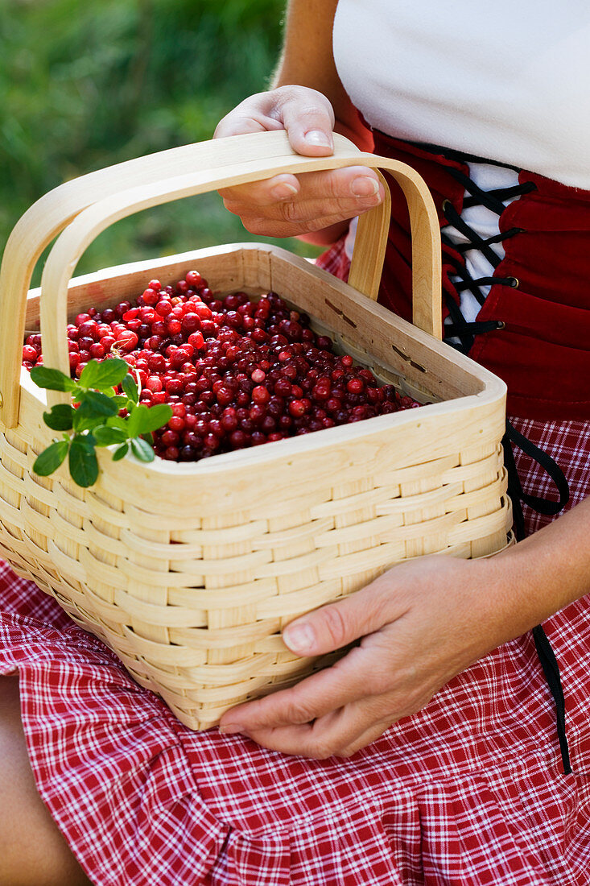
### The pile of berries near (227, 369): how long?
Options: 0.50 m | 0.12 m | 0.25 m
0.25 m

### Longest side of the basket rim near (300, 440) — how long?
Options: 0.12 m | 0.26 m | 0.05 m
0.26 m

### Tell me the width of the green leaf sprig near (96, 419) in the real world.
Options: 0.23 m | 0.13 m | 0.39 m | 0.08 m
0.08 m

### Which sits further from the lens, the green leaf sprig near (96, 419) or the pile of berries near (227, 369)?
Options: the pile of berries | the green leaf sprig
the pile of berries

